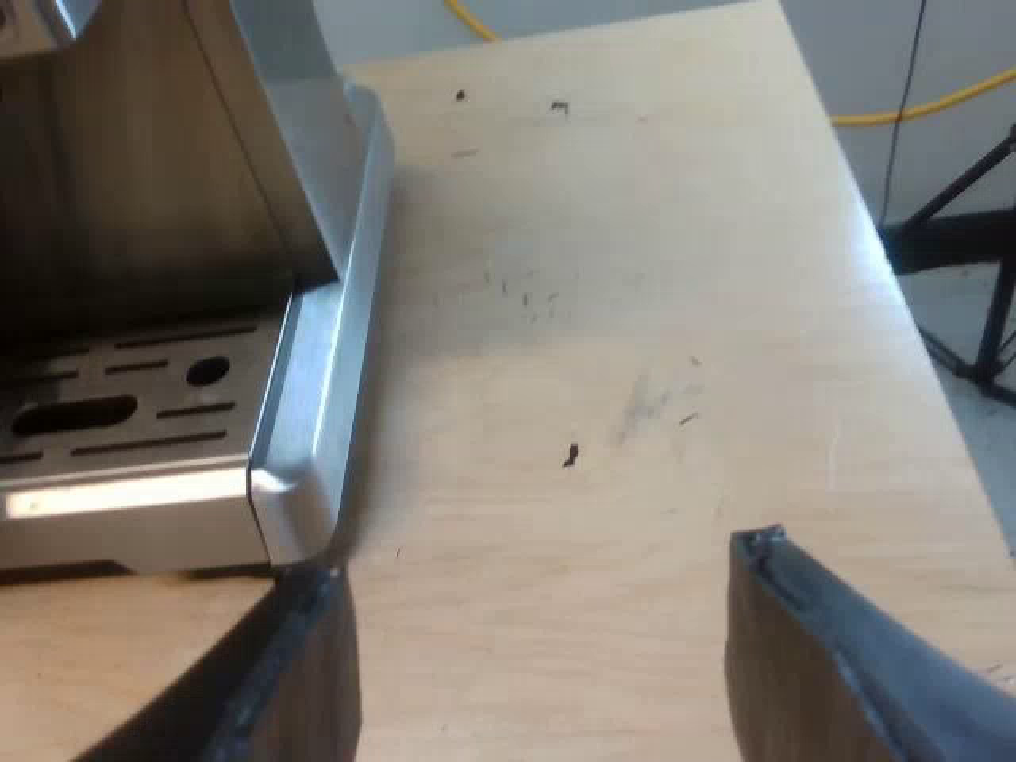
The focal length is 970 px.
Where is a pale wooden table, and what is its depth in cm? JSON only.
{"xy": [635, 318], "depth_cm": 48.7}
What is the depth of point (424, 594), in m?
0.39
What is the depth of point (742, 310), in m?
0.48
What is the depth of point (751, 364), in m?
0.45
